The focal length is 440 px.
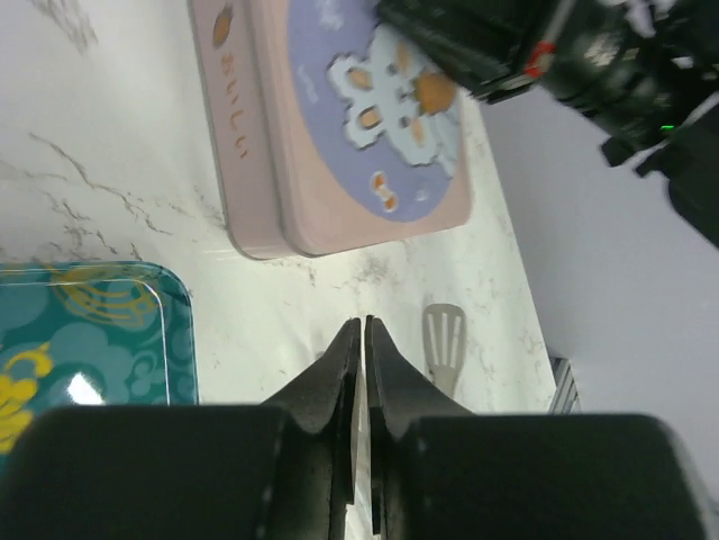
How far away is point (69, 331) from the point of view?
0.184m

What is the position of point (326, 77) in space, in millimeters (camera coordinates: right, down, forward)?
(-20, -99, 224)

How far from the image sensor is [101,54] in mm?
201

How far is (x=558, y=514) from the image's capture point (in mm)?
29

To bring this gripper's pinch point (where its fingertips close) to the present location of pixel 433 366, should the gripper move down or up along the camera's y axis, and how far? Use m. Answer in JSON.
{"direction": "down", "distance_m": 0.064}

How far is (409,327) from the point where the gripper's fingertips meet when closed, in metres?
0.231

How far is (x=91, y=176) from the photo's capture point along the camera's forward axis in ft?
0.645

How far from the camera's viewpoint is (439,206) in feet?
0.995

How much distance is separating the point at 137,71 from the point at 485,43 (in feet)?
0.604

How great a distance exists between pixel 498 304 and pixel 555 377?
0.250 meters

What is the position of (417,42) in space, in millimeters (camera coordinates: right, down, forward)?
(31, -136, 260)

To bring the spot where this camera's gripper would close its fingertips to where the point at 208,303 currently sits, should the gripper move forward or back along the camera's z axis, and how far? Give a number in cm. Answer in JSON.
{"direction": "forward", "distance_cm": 8.8}

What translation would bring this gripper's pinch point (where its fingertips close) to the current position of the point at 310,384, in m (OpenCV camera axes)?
(-0.009, 0.004, -0.062)

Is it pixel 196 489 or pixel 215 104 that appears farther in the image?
pixel 215 104

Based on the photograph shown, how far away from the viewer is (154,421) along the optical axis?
34 millimetres

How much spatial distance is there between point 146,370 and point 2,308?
6.3cm

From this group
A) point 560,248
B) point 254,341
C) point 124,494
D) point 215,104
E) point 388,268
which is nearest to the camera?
point 124,494

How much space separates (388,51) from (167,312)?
194mm

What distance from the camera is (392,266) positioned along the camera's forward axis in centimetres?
36.0

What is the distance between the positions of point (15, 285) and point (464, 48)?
0.801 feet

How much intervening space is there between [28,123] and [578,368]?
734mm

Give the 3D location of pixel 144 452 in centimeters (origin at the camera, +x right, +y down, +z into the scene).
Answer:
(-1.6, 1.3, 3.2)

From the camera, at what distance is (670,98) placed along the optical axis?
267 mm

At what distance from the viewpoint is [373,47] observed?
0.831 feet

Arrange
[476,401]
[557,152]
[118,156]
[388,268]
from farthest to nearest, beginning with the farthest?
[557,152] → [476,401] → [388,268] → [118,156]

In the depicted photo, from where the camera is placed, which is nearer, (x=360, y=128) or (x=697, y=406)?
(x=360, y=128)
